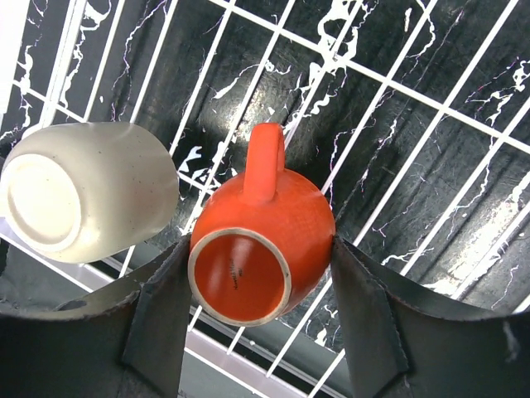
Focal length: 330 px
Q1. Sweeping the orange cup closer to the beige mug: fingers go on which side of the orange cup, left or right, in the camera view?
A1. right

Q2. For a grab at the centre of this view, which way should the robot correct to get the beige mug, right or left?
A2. left

